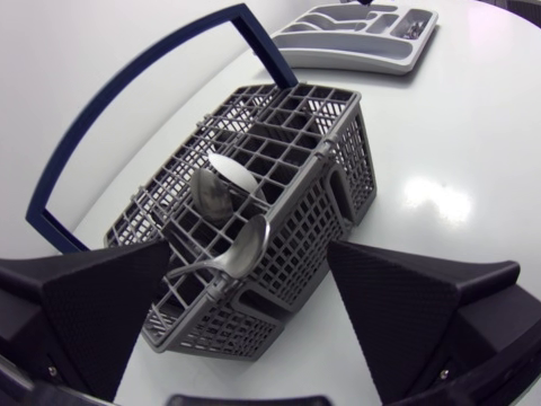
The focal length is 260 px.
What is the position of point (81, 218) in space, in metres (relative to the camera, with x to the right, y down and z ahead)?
(-0.516, 0.052, 0.565)

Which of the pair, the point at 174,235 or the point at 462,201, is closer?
the point at 174,235

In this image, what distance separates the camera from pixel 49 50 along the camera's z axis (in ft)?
1.12

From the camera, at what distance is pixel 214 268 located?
0.13 metres

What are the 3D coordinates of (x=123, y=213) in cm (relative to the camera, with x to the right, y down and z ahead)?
(-13.7, 1.2, 21.2)

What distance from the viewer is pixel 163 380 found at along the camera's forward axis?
0.722 feet

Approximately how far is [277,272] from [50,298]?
5.68 inches

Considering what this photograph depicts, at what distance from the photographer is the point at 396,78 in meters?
0.34

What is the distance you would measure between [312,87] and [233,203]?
119 millimetres

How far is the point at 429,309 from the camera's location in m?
0.05

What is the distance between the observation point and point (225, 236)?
14.5 centimetres

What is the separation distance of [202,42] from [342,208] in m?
0.69

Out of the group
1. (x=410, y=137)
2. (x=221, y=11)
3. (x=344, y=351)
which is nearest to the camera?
(x=221, y=11)

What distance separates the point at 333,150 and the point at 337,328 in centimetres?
14.7

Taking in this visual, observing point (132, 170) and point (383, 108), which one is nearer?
point (383, 108)

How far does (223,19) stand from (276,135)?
0.10 metres

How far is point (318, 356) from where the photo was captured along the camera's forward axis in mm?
187

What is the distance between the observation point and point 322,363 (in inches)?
7.15

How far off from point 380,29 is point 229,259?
0.54 metres

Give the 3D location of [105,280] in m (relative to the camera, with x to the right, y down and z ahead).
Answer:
(-0.045, 0.023, 0.058)

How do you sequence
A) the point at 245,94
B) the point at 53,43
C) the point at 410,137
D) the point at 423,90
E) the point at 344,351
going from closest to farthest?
the point at 344,351 < the point at 245,94 < the point at 410,137 < the point at 423,90 < the point at 53,43

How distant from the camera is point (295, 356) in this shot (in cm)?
19.4
